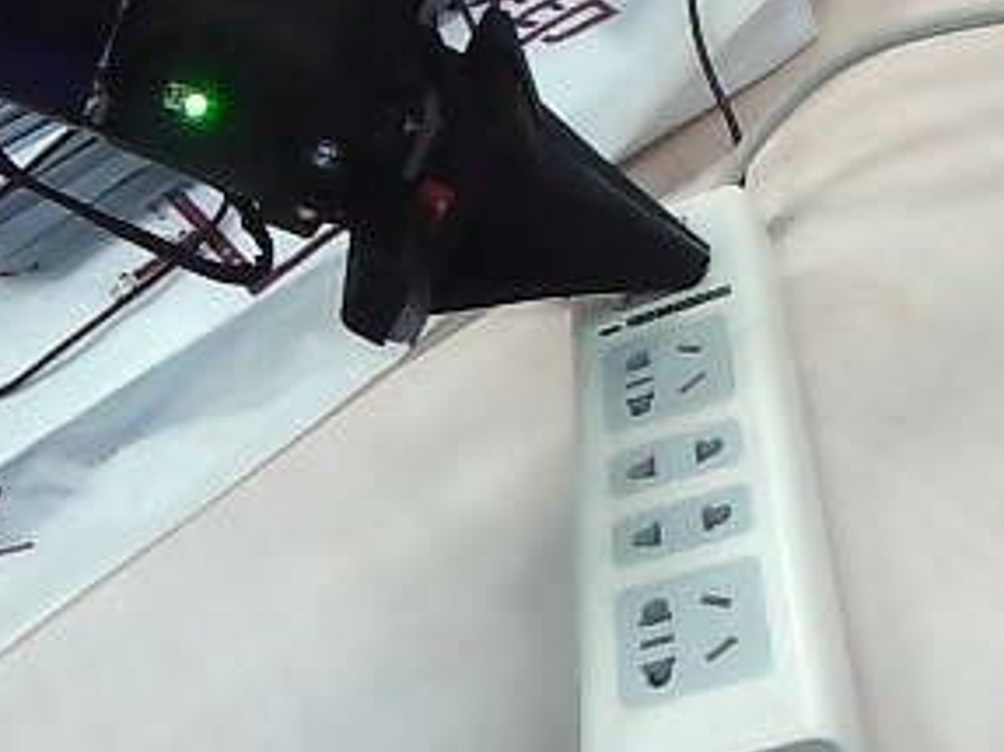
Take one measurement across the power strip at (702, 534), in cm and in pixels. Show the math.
Real span: about 5.8 cm
Edge pixels: (577, 558), (821, 513)
Span in the image = sqrt((821 - 577)^2 + (558 - 513)^2) = 248 px
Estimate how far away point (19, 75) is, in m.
0.36
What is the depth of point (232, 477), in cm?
51.0
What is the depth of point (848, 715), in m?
0.33
